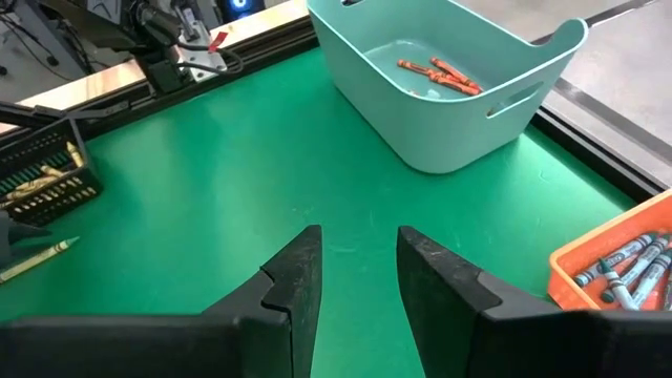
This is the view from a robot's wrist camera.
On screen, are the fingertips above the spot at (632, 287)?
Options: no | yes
yes

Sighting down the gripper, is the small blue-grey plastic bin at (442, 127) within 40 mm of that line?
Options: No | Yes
No

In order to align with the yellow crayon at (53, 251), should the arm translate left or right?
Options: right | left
left

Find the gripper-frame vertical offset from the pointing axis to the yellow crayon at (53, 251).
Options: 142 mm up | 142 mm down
142 mm down

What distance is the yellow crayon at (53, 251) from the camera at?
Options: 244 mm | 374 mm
374 mm

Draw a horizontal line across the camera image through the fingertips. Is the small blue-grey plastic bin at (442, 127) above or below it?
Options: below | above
above

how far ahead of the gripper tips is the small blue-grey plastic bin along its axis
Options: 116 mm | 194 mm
194 mm

